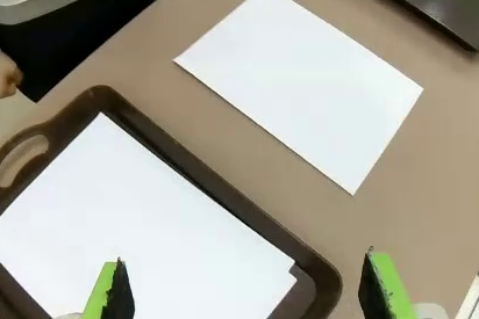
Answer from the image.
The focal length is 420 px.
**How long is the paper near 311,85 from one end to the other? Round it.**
12 inches.

